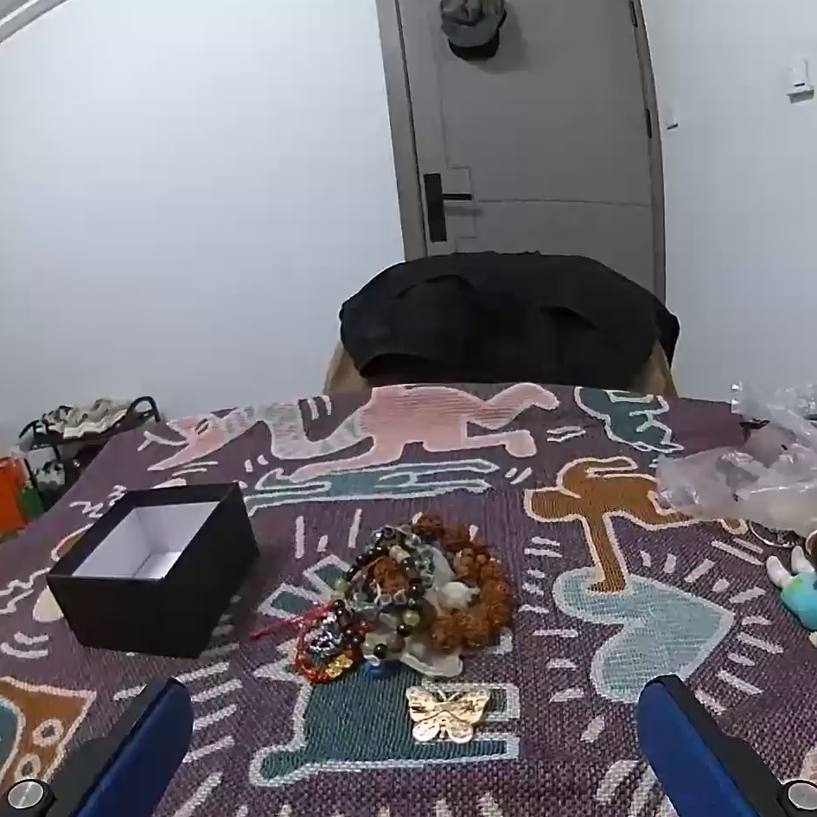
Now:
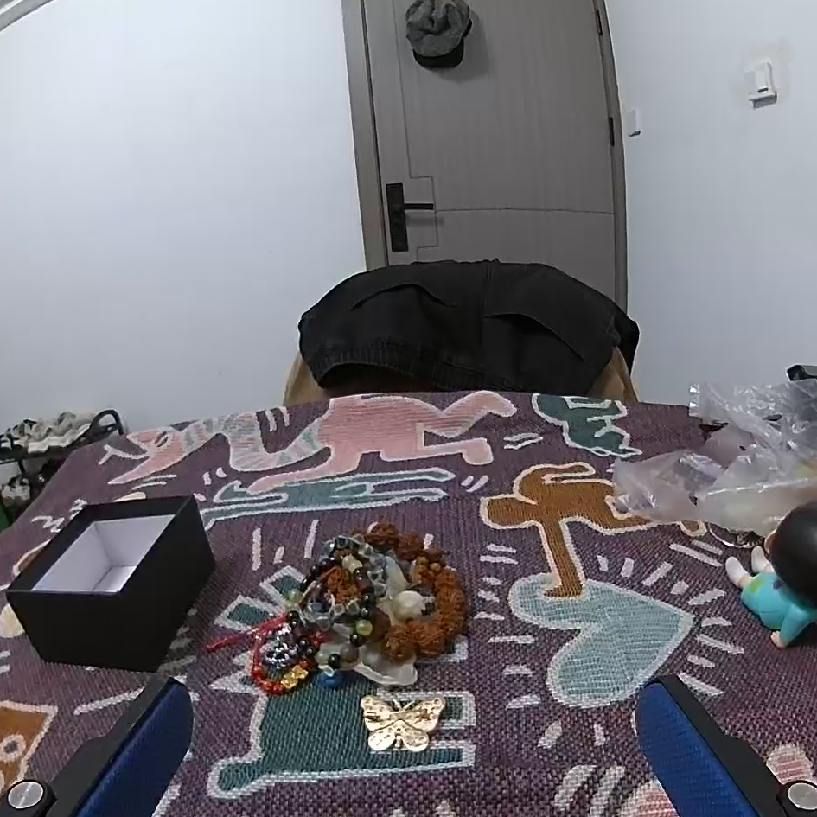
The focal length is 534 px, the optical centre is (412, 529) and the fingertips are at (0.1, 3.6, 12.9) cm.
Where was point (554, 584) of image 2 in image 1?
[598, 579]
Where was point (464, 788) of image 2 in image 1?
[508, 780]
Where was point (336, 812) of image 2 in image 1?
[380, 802]
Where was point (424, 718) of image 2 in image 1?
[469, 709]
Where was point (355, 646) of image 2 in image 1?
[401, 636]
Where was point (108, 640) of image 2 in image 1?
[150, 626]
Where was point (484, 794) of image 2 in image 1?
[527, 787]
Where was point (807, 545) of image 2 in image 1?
out of view
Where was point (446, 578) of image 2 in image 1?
[491, 570]
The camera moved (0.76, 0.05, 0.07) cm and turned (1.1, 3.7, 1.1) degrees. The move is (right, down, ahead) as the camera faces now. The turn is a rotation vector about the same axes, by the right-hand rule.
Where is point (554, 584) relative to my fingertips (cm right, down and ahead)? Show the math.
In image 1: (598, 579)
Lens distortion: small
Corrected for the turn = (598, 579) rotated by (-1.1, -3.7, -1.1) degrees = (561, 585)
Disparity in x = 561 - 554 = 7 px, too small to triangulate
Estimated depth: about 33.2 cm
Right of the camera: about 9.1 cm
Down from the camera: about 3.5 cm
From the fingertips = (right, down, depth) - fingertips = (9.1, 3.5, 33.2) - (0.1, 3.6, 12.9) = (9.0, -0.1, 20.3) cm
Would closing now pinch that exact spot? no
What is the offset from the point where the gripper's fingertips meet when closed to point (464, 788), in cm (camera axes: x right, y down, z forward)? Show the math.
In image 1: (508, 780)
Lens distortion: too large to triangulate
Estimated depth: about 20.6 cm
Right of the camera: about 2.2 cm
Down from the camera: about 10.9 cm
From the fingertips = (right, down, depth) - fingertips = (2.2, 10.9, 20.6) - (0.1, 3.6, 12.9) = (2.1, 7.3, 7.7) cm
Would closing now pinch that exact spot? no
